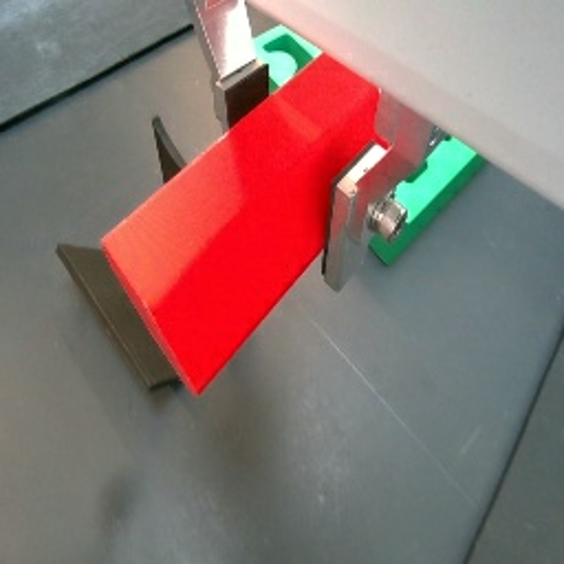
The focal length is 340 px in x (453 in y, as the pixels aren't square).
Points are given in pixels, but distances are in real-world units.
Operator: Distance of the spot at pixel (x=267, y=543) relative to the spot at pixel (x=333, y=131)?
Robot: 20.2cm
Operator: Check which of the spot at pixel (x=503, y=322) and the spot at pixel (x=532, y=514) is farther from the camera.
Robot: the spot at pixel (x=503, y=322)
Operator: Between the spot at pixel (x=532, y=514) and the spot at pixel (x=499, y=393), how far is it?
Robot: 7.6cm
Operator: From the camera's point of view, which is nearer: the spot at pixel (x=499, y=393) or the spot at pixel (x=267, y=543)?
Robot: the spot at pixel (x=267, y=543)
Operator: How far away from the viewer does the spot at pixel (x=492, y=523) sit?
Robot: 23.4cm
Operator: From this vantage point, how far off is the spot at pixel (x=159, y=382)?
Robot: 23.5cm
